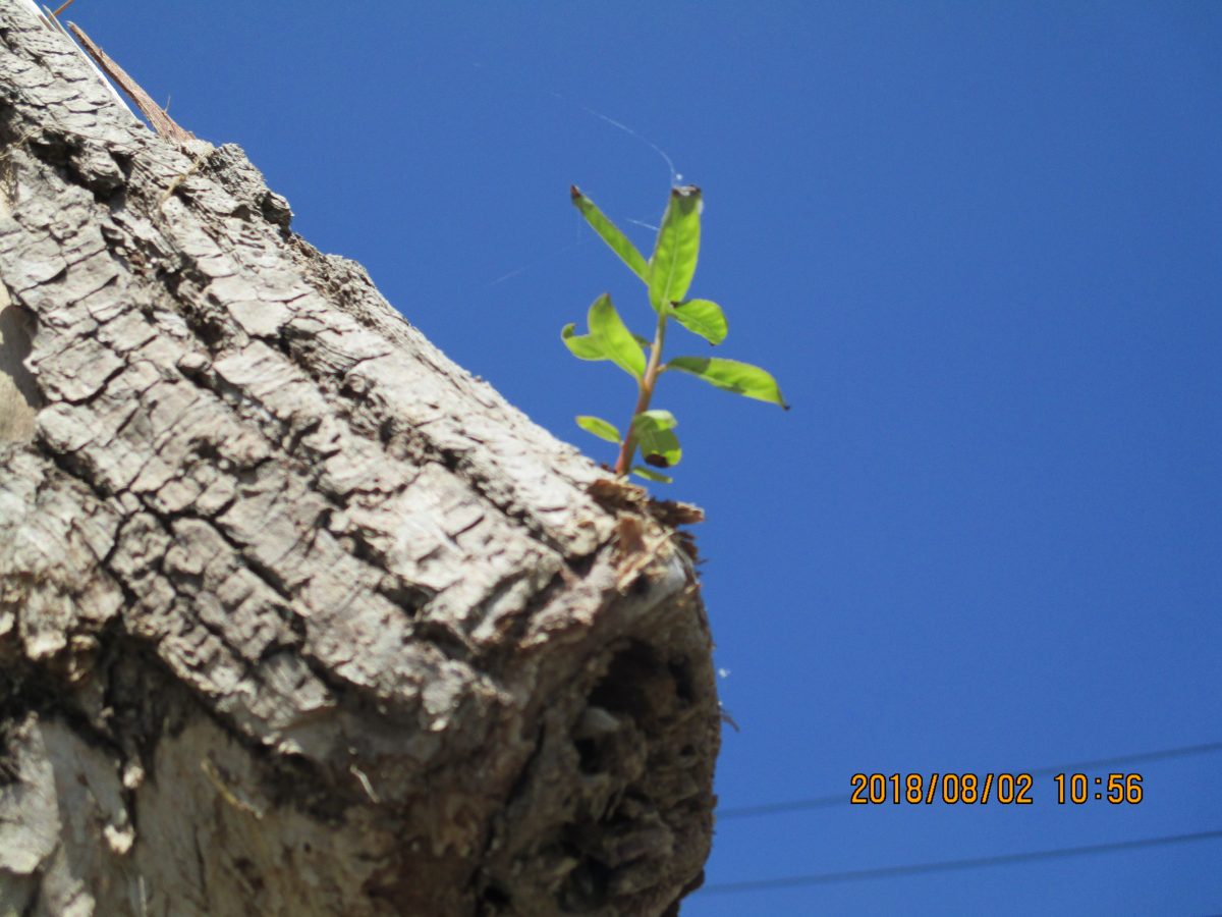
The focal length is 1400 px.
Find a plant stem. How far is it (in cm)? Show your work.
Location: (643, 396)
Edges: (621, 476), (665, 314)
Apparent size = √((665 - 621)² + (476 - 314)²) = 168 px
Real size ≈ 6.8 cm
Distance = focal length × real size / apparent size = 1400 × 6.8 / 168 = 56.7 cm
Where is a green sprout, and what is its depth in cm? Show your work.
Location: (667, 307)
Edges: (662, 481), (672, 190)
Apparent size = √((672 - 662)² + (481 - 190)²) = 291 px
Real size ≈ 11.7 cm
Distance = focal length × real size / apparent size = 1400 × 11.7 / 291 = 56.3 cm
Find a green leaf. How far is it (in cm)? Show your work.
Location: (676, 249)
Edges: (660, 311), (689, 184)
Apparent size = √((689 - 660)² + (311 - 184)²) = 130 px
Real size ≈ 5.2 cm
Distance = focal length × real size / apparent size = 1400 × 5.2 / 130 = 56.0 cm
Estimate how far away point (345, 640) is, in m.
0.486
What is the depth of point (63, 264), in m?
0.602
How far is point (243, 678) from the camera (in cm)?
49.5
